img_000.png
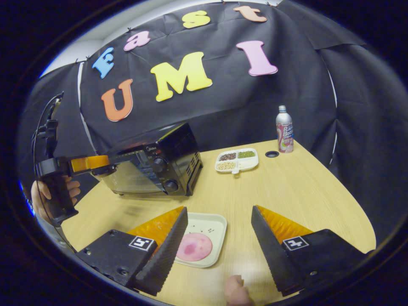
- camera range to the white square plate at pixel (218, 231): 23.9 cm
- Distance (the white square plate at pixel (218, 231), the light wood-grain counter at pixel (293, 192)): 21.3 cm
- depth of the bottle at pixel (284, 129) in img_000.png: 41.8 cm
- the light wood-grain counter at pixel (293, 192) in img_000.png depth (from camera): 27.7 cm
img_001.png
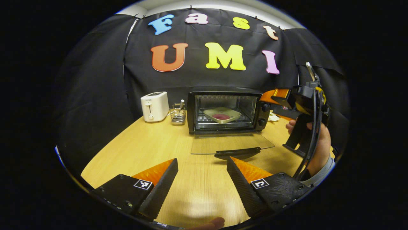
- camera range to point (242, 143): 34.0 cm
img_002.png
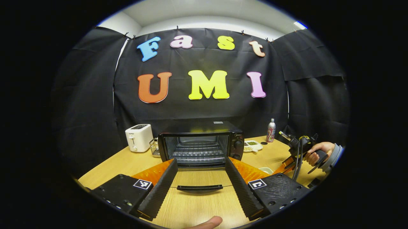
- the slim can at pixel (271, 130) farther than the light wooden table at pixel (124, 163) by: 20.6 cm
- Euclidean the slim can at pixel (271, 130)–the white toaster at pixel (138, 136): 79.2 cm
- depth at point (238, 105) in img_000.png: 67.6 cm
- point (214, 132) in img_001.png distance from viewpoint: 39.8 cm
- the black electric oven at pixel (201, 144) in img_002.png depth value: 56.3 cm
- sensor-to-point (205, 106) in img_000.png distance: 71.6 cm
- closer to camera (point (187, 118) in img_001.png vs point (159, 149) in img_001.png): Point (159, 149) in img_001.png
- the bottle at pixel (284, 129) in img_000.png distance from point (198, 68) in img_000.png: 58.7 cm
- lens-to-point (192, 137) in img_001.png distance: 39.1 cm
